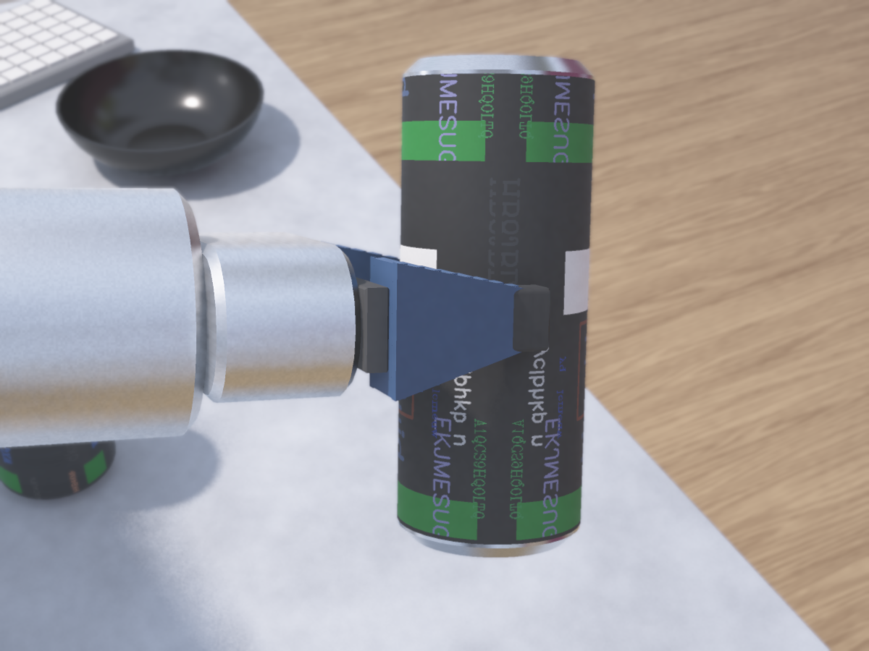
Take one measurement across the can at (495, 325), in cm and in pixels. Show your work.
Physical span ≈ 13.3 cm
Opposite edges: (492, 557), (499, 55)
Apparent span = sqrt((499 - 492)^2 + (557 - 55)^2) = 502 px
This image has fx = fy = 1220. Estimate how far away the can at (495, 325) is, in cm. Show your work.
Distance from the camera = focal length * physical span / apparent span = 1220 * 13.3 / 502 = 32.3 cm
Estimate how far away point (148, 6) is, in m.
1.167
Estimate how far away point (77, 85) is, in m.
0.963
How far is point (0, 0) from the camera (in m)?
1.284
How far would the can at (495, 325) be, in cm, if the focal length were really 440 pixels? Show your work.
Distance from the camera = focal length * physical span / apparent span = 440 * 13.3 / 502 = 11.7 cm
